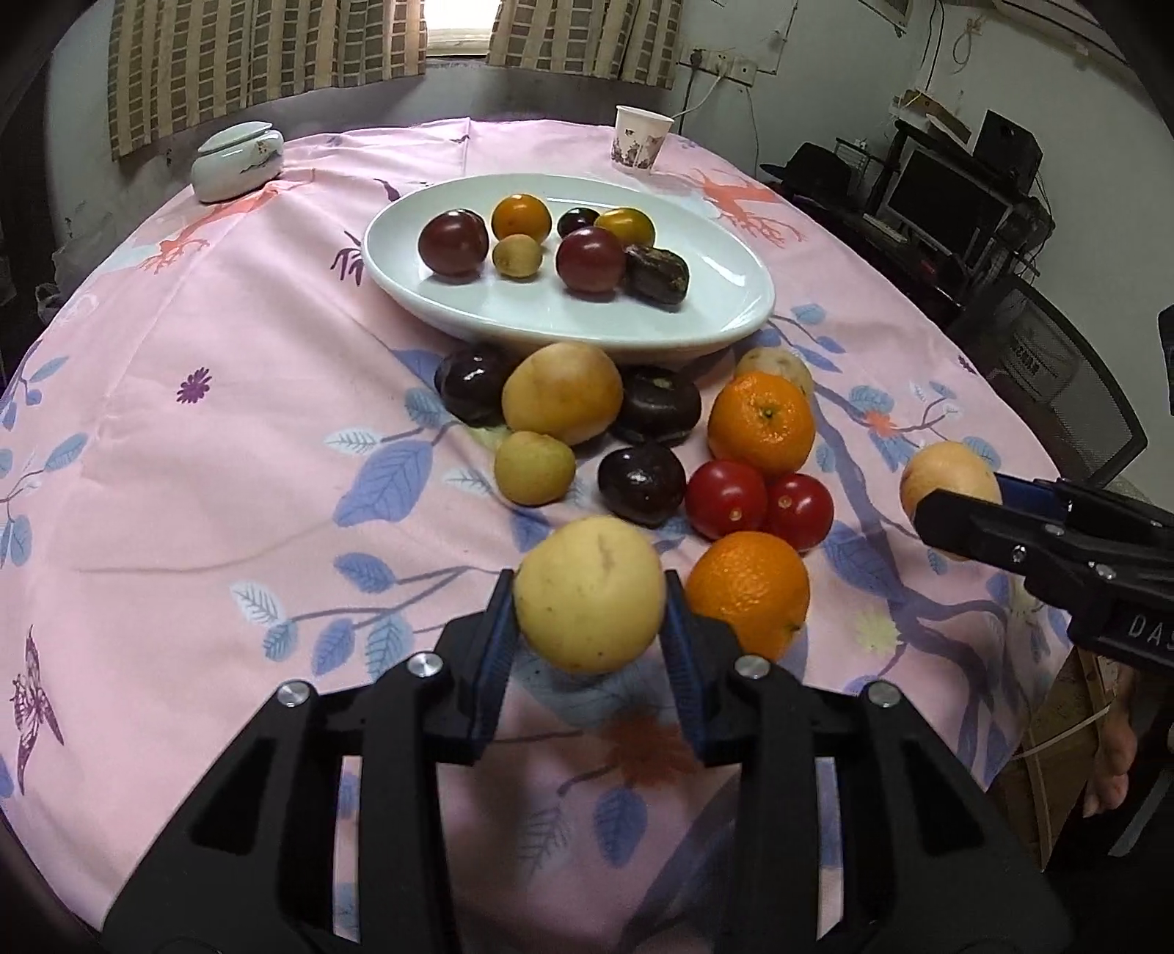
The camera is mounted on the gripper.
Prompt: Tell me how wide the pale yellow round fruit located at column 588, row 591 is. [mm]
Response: Roughly 36 millimeters.

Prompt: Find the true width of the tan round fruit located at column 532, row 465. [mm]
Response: I'd estimate 28 millimeters.

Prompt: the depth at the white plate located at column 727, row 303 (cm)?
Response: It's roughly 26.6 centimeters from the lens.

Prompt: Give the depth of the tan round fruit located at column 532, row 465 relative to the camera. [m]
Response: Roughly 0.151 meters.

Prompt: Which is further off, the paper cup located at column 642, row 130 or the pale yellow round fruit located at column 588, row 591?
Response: That would be the paper cup.

